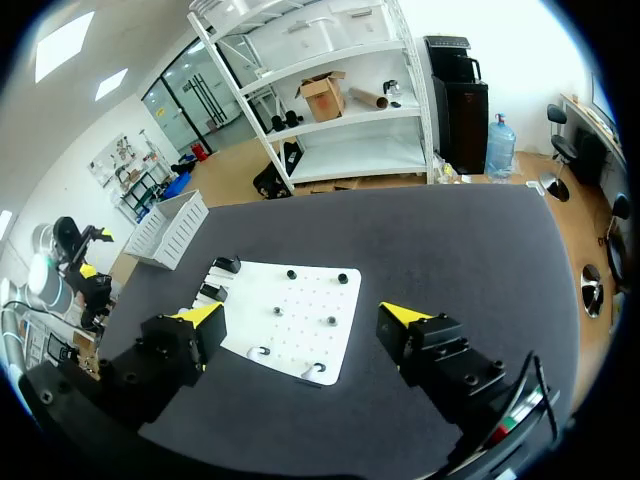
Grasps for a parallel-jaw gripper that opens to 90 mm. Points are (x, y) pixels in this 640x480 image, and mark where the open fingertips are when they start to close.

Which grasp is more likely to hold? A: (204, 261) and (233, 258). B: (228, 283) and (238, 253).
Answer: B

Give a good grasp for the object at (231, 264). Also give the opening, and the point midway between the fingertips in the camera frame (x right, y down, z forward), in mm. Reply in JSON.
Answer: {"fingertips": [[225, 276], [233, 257]], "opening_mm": 44, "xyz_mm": [-148, 63, 379]}

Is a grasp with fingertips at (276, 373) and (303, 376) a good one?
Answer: No

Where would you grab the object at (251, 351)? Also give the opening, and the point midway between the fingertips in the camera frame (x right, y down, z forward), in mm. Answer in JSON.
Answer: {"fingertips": [[245, 354], [277, 365]], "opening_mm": 54, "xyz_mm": [-62, 167, 239]}

